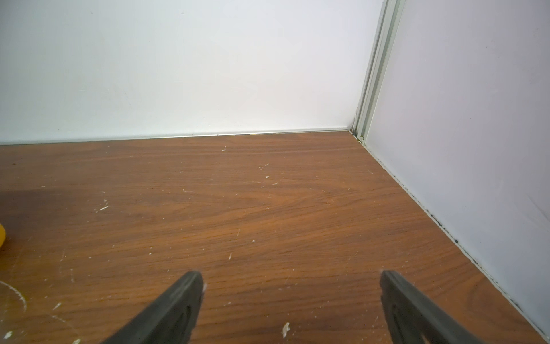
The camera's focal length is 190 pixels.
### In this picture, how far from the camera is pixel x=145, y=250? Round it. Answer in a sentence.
Pixel x=145, y=250 sits 22 cm from the camera.

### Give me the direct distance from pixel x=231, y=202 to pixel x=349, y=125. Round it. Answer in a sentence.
The real-world distance between pixel x=231, y=202 and pixel x=349, y=125 is approximately 37 cm.

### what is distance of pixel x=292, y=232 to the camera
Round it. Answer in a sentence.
Looking through the camera, pixel x=292, y=232 is about 25 cm away.

